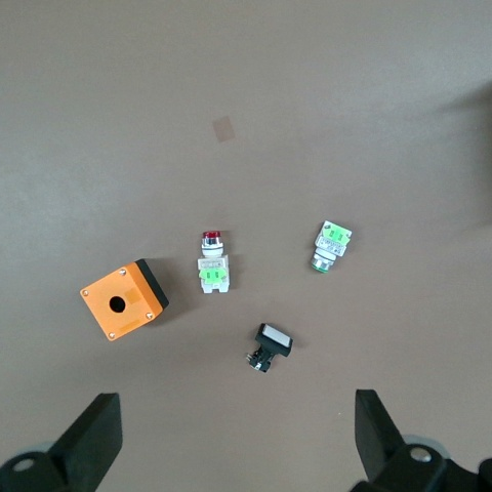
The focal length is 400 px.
In which lateral direction, left or right, does the orange box at [126, 299] sit relative to the gripper? left
Along the approach axis only, how far from the fingertips to the orange box at [126, 299]? No need to be exact. about 13 inches
